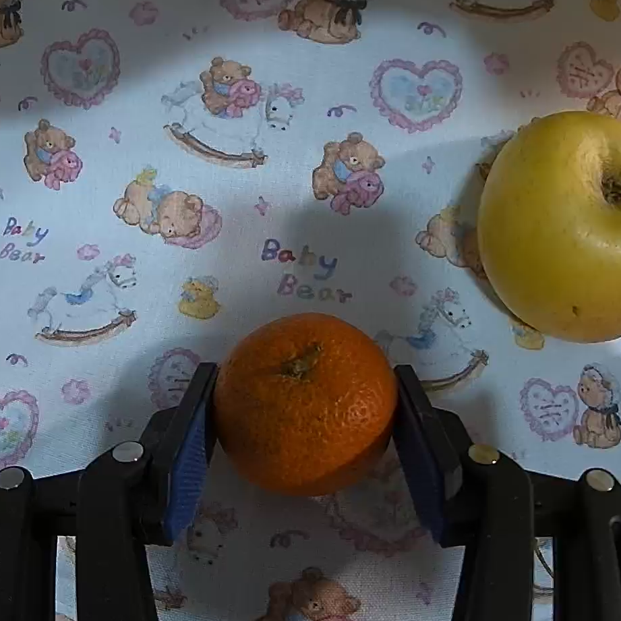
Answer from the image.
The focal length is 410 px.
Question: Width of the small orange located at (304, 396) please. Measure in cm. Roughly is fine.
Answer: 4

Question: Depth to the large yellow apple located at (581, 208), please. Measure in cm. Roughly is fine.
Answer: 10

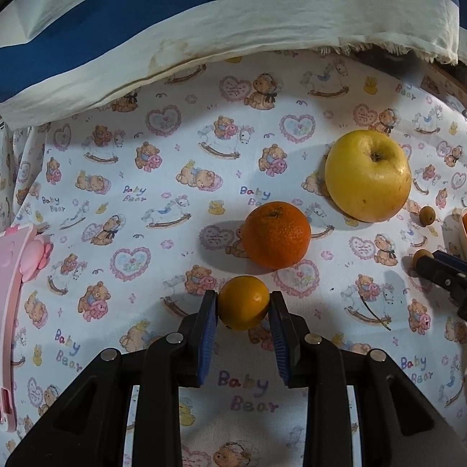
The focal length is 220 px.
Question: Depth to the yellow apple located at (368, 174), please. Measure in cm. Roughly is fine.
Answer: 15

